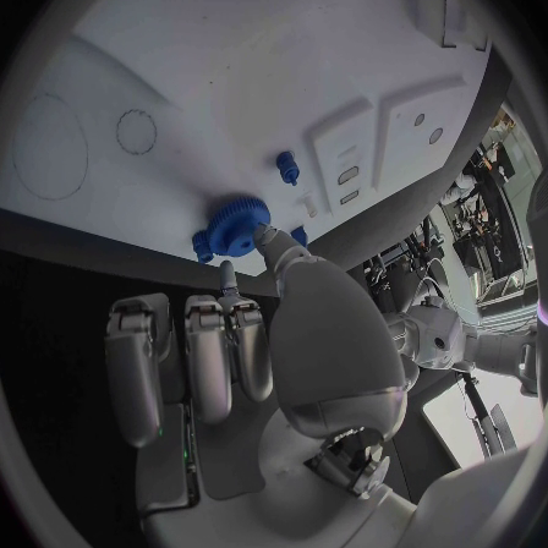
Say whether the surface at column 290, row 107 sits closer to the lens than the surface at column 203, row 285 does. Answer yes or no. Yes
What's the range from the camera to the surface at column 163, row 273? Around 18.0 centimeters
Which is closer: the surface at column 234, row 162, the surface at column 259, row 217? The surface at column 234, row 162
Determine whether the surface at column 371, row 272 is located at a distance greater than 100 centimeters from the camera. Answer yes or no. Yes
